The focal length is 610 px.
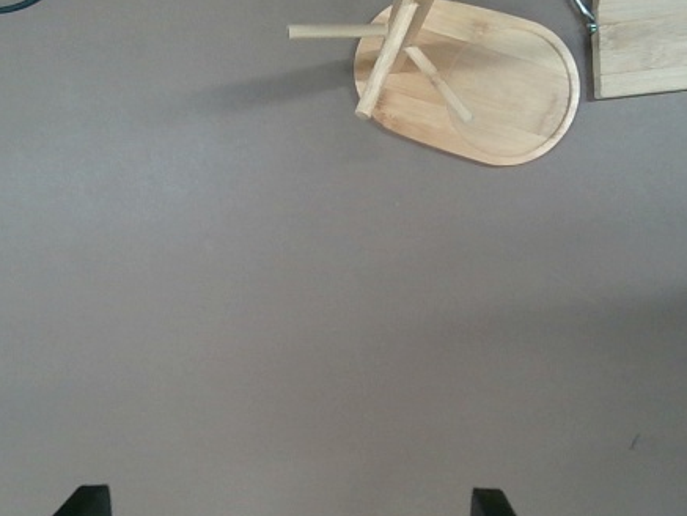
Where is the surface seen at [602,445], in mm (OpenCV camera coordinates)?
(278, 202, 647)

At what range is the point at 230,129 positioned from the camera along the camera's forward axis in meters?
0.609

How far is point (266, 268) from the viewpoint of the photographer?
625mm

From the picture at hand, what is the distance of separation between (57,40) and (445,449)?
574 millimetres

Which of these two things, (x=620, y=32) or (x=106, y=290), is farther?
(x=106, y=290)

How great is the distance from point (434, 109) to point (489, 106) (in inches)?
2.08

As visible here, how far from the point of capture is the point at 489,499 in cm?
14.0

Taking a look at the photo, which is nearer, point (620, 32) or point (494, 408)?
point (620, 32)

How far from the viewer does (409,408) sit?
0.642 m

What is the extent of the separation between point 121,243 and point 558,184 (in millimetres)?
445

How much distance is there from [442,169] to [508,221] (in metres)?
0.085

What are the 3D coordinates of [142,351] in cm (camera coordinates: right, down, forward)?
(-21.3, 9.9, 63.5)

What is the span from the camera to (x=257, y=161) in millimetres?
612

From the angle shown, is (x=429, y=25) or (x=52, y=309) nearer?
(x=429, y=25)

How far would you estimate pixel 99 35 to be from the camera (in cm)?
59.9

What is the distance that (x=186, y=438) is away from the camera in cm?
64.6

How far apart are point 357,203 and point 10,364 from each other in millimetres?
408

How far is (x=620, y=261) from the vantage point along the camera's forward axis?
0.624 metres

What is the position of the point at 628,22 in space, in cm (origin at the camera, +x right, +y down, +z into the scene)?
(26.4, -21.7, 58.1)

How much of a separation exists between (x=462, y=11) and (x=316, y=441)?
454 mm

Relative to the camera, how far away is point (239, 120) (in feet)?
1.994
